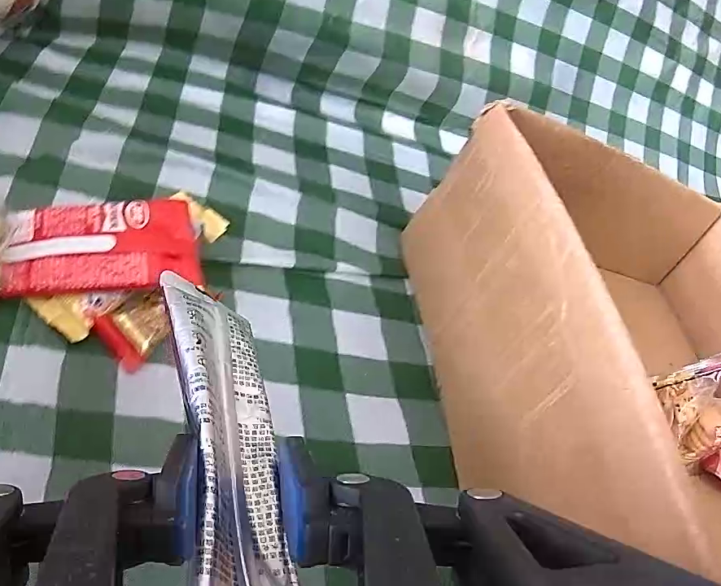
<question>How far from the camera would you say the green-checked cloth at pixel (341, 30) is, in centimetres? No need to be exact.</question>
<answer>Somewhere near 48cm.</answer>
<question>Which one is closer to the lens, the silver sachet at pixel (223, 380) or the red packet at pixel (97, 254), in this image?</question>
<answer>The silver sachet is closer to the camera.</answer>
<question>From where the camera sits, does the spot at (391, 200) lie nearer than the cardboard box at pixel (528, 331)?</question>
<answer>No</answer>
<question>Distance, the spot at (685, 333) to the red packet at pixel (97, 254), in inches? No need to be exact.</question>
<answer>19in or so.</answer>
